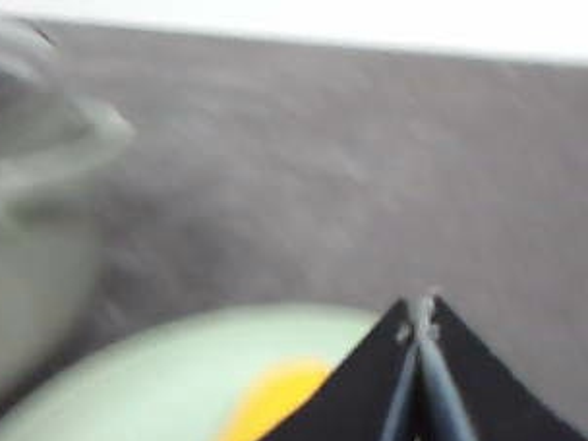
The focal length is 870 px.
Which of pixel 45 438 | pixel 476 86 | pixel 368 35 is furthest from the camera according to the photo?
pixel 368 35

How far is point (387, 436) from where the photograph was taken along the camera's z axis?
0.302 ft

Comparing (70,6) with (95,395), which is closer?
(95,395)

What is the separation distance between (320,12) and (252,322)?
50.5cm

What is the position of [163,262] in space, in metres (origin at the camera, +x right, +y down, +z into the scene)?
(-0.072, 0.023, 0.511)

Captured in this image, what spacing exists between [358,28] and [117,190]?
1.111 feet

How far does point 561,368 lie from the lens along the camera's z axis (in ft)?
1.294

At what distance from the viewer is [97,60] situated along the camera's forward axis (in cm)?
84.6

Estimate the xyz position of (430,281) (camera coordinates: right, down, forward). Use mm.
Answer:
(73, 33, 467)

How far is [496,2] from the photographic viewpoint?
0.760 metres

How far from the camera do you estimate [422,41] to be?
811mm

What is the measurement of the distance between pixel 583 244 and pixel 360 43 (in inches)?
16.47

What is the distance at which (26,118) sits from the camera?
1.176ft

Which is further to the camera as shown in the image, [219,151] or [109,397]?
[219,151]

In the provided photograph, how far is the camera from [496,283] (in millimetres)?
458

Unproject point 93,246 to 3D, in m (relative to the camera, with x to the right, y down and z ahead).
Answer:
(-0.089, 0.011, 0.412)

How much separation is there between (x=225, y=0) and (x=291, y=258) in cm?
46.1

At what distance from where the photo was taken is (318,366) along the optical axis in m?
0.352

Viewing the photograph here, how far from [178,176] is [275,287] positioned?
16.1cm

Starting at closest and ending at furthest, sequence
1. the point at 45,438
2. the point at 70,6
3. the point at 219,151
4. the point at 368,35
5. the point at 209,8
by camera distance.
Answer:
the point at 45,438 → the point at 219,151 → the point at 368,35 → the point at 209,8 → the point at 70,6

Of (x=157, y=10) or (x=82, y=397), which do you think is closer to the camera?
(x=82, y=397)

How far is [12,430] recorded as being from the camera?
1.169 feet

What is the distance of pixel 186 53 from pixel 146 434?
535mm
